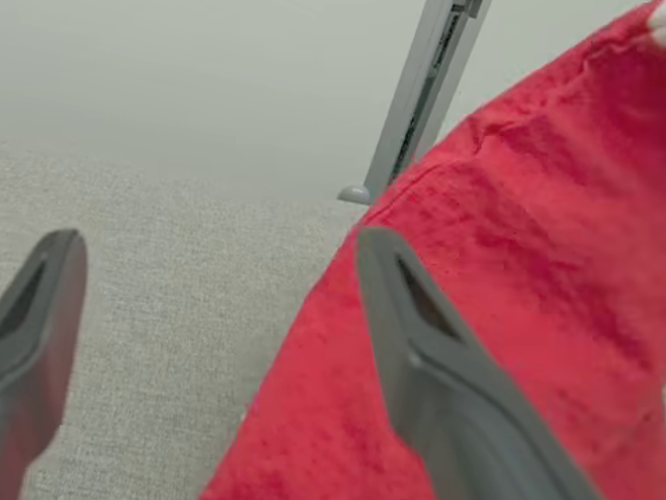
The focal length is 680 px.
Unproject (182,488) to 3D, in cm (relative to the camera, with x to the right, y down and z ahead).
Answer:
(-5.3, 8.5, 24.3)

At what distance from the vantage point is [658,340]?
237 millimetres

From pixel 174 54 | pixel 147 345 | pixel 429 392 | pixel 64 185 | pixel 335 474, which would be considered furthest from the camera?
pixel 174 54

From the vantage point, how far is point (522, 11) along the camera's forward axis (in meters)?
0.784

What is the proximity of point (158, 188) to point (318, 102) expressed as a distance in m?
0.407

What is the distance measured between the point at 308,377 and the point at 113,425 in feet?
0.274

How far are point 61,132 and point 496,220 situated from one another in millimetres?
681

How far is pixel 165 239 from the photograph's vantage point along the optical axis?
381 mm

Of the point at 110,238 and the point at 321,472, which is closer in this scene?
the point at 321,472

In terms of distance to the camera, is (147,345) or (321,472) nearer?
(321,472)

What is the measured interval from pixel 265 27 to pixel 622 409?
632 millimetres

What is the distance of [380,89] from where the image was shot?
0.811 m

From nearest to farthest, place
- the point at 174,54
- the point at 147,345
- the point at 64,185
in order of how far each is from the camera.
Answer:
1. the point at 147,345
2. the point at 64,185
3. the point at 174,54

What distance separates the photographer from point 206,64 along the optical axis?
0.772 meters

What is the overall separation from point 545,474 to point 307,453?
0.509 feet

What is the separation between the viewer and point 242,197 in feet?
1.504

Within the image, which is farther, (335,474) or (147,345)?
(147,345)

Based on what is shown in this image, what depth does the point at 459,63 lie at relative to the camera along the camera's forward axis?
0.806m

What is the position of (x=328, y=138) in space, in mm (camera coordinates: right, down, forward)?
(-5, -138, 835)

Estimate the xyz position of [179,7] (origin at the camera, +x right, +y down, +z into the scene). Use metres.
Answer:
(-0.171, -0.274, 0.738)

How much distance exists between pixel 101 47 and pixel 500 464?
0.778 m

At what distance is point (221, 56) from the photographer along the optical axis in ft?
2.527

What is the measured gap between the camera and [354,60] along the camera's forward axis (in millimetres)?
790
